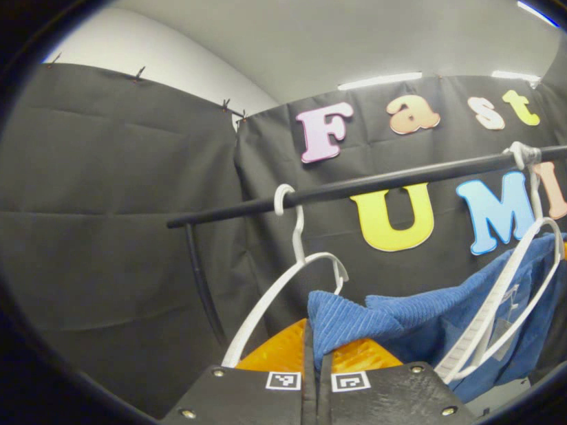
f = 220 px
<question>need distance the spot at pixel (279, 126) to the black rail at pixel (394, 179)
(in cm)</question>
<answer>99.0 cm</answer>
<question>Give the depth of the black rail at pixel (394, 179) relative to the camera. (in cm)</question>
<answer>18.2 cm</answer>
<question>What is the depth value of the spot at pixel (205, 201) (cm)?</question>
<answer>89.9 cm</answer>
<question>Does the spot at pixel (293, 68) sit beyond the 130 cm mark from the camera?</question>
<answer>Yes</answer>
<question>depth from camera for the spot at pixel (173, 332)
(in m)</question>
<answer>0.608 m</answer>
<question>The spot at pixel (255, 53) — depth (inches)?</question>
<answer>66.8 in</answer>
